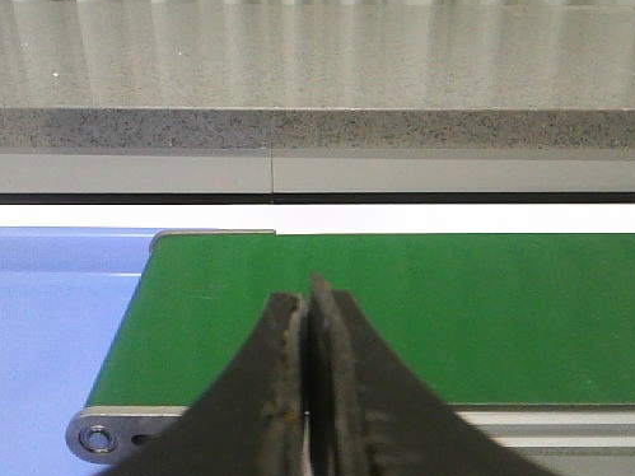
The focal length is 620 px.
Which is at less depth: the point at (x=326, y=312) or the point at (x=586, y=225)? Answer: the point at (x=326, y=312)
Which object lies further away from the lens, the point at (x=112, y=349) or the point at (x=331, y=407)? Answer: the point at (x=112, y=349)
